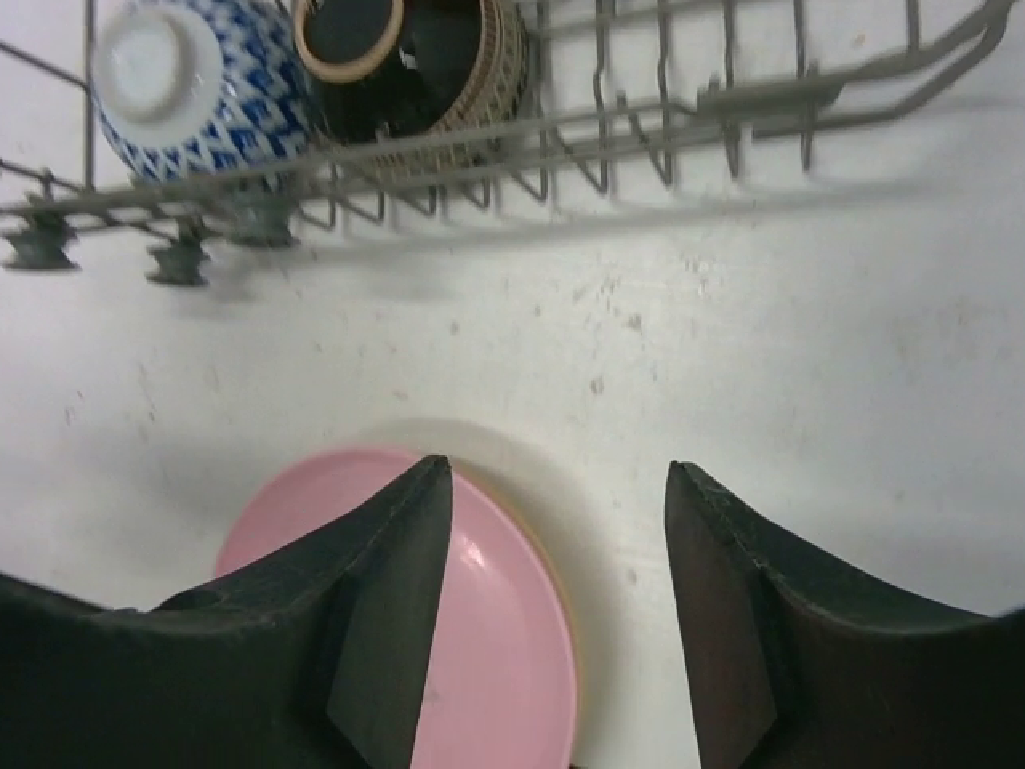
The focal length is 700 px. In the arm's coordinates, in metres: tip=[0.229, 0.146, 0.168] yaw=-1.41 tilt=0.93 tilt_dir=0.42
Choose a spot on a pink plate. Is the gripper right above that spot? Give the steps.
Pink plate: at (502, 697)
Where the gripper would land: (683, 430)
Error right in the picture ≈ -0.080 m
Error up in the picture ≈ -0.122 m
Picture right, in the arm's axes = (cos(yaw), sin(yaw)) = (cos(-1.41), sin(-1.41)) = (0.160, -0.987)
Picture up, in the arm's axes = (-sin(yaw), cos(yaw)) = (0.987, 0.160)
Move = error right · picture right + error up · picture up = -0.080 · (0.160, -0.987) + (-0.122) · (0.987, 0.160) = (-0.133, 0.059) m
Target = tip + move = (0.229, 0.146) + (-0.133, 0.059) = (0.096, 0.205) m
Length of the move = √((-0.133)² + 0.059²) = 0.145 m
Lined up (within 0.02 m)? 0.145 ≥ 0.02, so no
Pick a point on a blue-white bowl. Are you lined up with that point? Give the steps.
Blue-white bowl: at (199, 96)
Where the gripper would land: (683, 430)
Error right in the picture ≈ -0.211 m
Error up in the picture ≈ 0.153 m
Picture right, in the arm's axes = (cos(yaw), sin(yaw)) = (cos(-1.41), sin(-1.41)) = (0.160, -0.987)
Picture up, in the arm's axes = (-sin(yaw), cos(yaw)) = (0.987, 0.160)
Move = error right · picture right + error up · picture up = -0.211 · (0.160, -0.987) + 0.153 · (0.987, 0.160) = (0.117, 0.233) m
Target = tip + move = (0.229, 0.146) + (0.117, 0.233) = (0.346, 0.379) m
Length of the move = √(0.117² + 0.233²) = 0.261 m
Lined up (within 0.02 m)? 0.261 ≥ 0.02, so no
